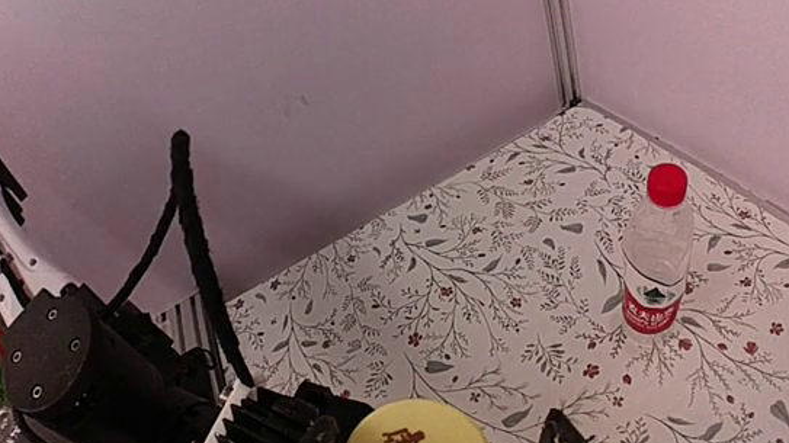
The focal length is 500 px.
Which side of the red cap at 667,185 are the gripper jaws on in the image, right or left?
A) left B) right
A
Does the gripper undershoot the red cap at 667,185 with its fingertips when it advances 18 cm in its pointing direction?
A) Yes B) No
A
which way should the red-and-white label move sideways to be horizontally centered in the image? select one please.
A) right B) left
B
